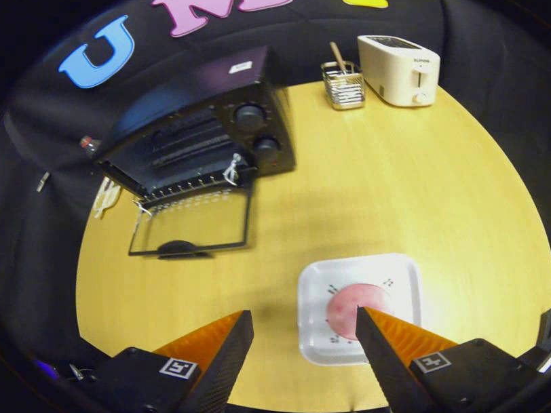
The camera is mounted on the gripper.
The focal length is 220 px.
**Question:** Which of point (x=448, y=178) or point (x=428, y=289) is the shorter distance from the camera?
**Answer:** point (x=428, y=289)

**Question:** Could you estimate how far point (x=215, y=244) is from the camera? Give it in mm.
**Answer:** around 350 mm

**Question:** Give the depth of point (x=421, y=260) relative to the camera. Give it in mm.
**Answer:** around 231 mm

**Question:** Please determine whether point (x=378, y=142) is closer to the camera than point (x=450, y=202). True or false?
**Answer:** false

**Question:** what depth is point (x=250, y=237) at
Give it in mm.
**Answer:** around 339 mm

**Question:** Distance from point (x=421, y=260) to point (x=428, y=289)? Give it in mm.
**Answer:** around 47 mm

